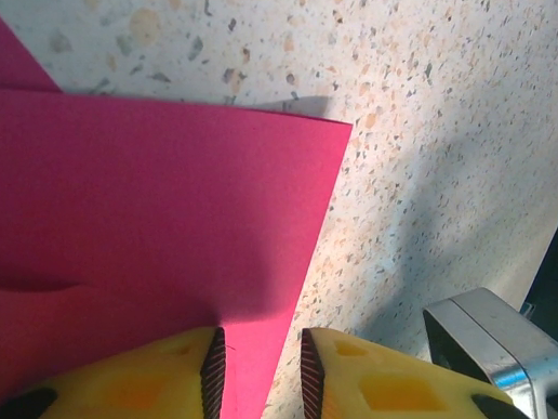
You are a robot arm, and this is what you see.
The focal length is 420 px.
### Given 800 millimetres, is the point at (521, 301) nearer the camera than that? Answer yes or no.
yes

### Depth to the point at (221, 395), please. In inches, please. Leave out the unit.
3.7

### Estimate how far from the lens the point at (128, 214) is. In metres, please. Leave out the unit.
0.064

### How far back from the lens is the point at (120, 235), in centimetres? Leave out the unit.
6.4

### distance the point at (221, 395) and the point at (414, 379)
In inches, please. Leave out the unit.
1.7

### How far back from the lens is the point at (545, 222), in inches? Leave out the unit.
15.4

